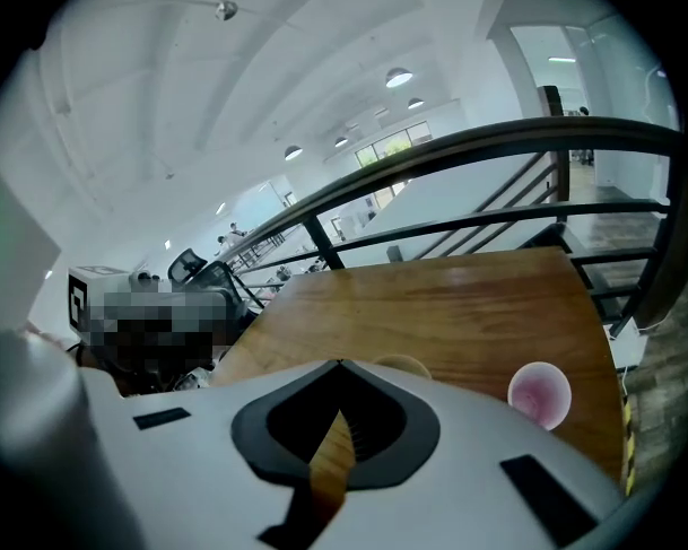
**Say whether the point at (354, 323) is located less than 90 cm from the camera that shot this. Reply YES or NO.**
YES

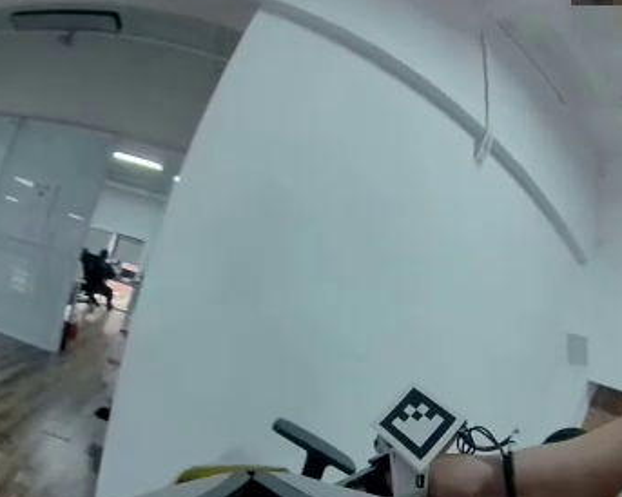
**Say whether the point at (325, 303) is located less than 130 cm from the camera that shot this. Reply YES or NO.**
YES

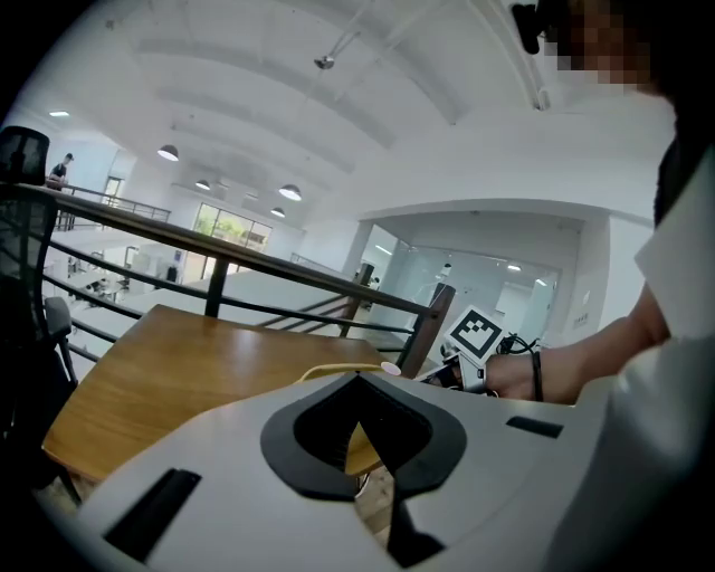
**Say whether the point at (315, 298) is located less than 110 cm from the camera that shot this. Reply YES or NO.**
NO

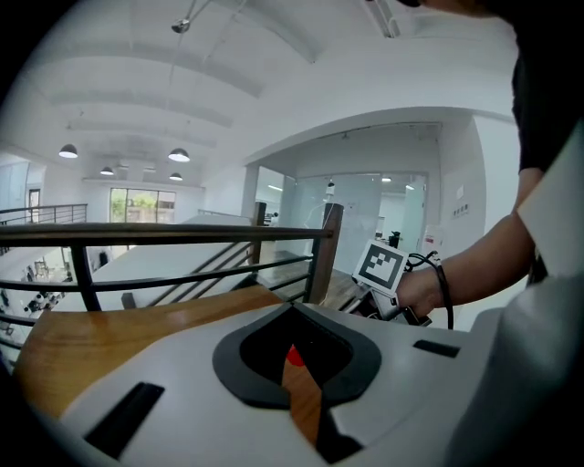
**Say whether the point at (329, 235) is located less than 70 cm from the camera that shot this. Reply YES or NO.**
NO

